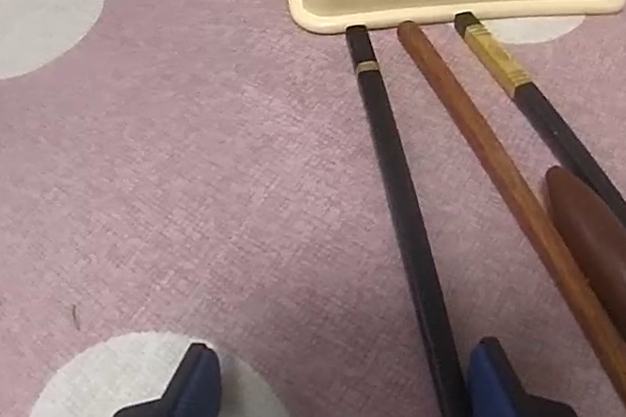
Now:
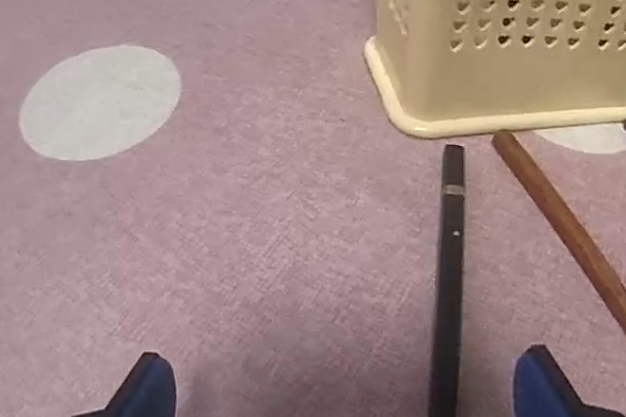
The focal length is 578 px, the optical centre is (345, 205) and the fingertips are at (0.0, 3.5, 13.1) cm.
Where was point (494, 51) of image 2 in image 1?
out of view
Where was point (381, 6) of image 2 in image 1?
out of view
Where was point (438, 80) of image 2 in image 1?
out of view
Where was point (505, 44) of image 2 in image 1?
out of view
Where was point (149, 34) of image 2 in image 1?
out of view
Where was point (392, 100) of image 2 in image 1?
[297, 0]
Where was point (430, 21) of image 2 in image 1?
out of view
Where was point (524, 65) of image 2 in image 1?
out of view
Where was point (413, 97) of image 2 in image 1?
out of view
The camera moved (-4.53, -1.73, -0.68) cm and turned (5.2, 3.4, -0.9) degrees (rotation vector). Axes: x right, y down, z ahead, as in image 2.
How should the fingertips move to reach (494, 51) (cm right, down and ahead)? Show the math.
Same point in image 1: out of view, so can't triangulate
Estimated depth ≈ 18.0 cm
Right of the camera ≈ 4.9 cm
Down from the camera ≈ -5.1 cm
Offset = (right, down, depth) - fingertips = (4.9, -5.1, 18.0) - (0.0, 3.5, 13.1) = (4.9, -8.6, 4.9) cm
Between the fingers? no
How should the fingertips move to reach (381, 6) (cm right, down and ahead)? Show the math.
Same point in image 1: out of view, so can't triangulate
Estimated depth ≈ 21.1 cm
Right of the camera ≈ 1.4 cm
Down from the camera ≈ -7.6 cm
Offset = (right, down, depth) - fingertips = (1.4, -7.6, 21.1) - (0.0, 3.5, 13.1) = (1.4, -11.1, 8.0) cm
Between the fingers? no
